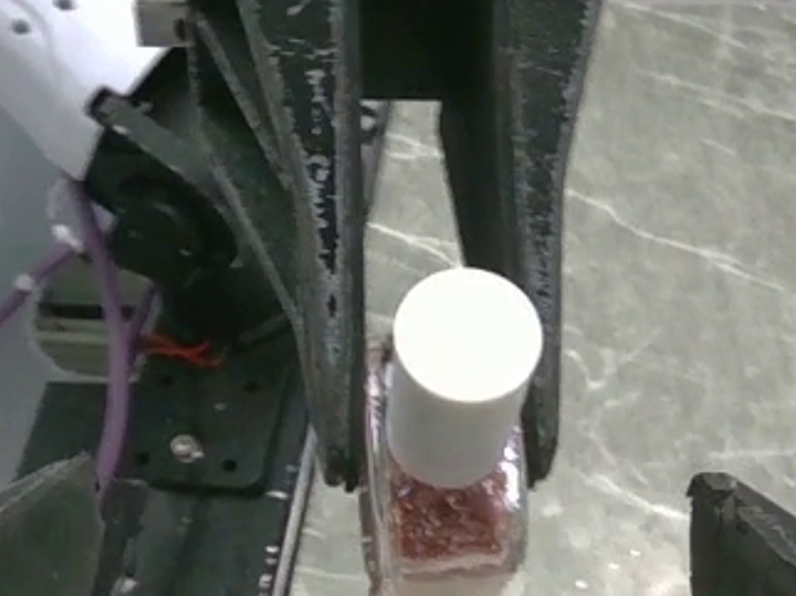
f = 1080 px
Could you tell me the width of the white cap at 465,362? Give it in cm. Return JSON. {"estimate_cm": 1.5}
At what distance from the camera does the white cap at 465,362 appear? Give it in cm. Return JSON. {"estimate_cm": 11.3}
